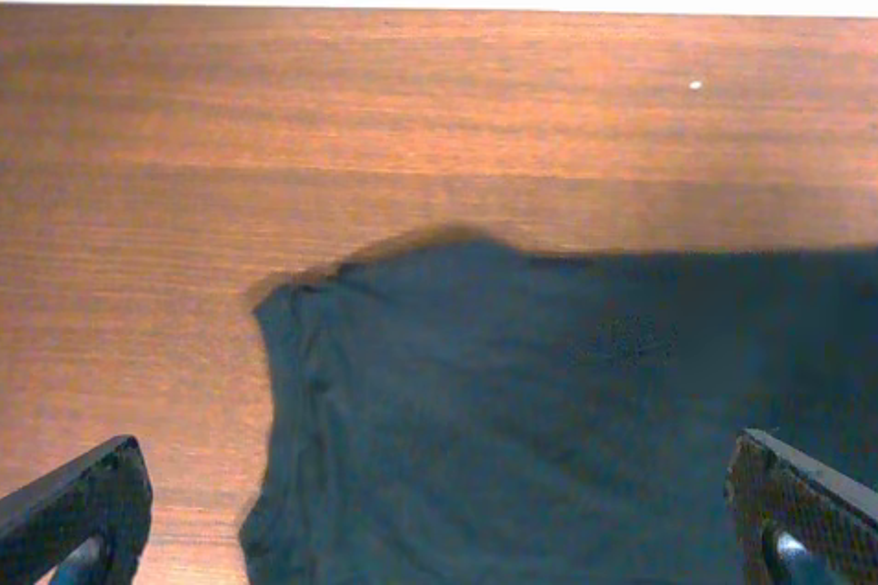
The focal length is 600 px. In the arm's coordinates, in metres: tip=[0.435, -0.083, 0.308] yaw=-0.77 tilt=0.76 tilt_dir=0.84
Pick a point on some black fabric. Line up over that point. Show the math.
Black fabric: pixel (521, 392)
Going straight down, the gripper lands at: (461, 448)
Offset right in the picture ≈ 0.041 m
Offset up in the picture ≈ 0.037 m
Picture right, in the arm's axes = (cos(yaw), sin(yaw)) = (cos(-0.77), sin(-0.77)) = (0.718, -0.696)
Picture up, in the arm's axes = (-sin(yaw), cos(yaw)) = (0.696, 0.718)
Move = offset right · picture right + offset up · picture up = 0.041 · (0.718, -0.696) + 0.037 · (0.696, 0.718) = (0.055, -0.002) m
New position = tip + move = (0.435, -0.083) + (0.055, -0.002) = (0.490, -0.085) m
Distance to move = √(0.055² + (-0.002)²) = 0.055 m
Lined up to begin with (within 0.02 m)? 0.055 ≥ 0.02, so no
